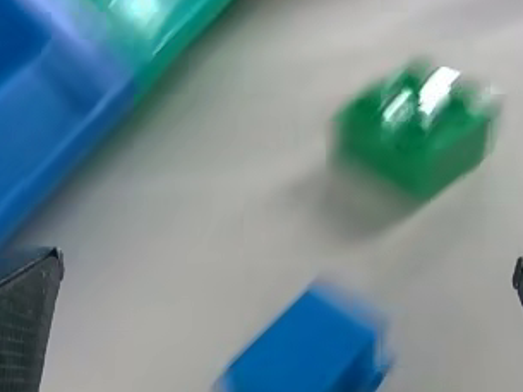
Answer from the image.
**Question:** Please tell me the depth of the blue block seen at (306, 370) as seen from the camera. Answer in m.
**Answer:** 0.137m.

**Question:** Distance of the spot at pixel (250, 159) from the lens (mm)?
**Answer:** 212mm.

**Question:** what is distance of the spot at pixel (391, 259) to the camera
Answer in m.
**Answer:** 0.176m.

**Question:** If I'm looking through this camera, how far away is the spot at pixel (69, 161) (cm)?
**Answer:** 17.5cm.

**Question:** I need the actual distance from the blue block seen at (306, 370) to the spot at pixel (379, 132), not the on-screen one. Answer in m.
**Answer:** 0.076m.

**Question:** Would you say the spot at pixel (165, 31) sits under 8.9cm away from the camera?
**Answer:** No.

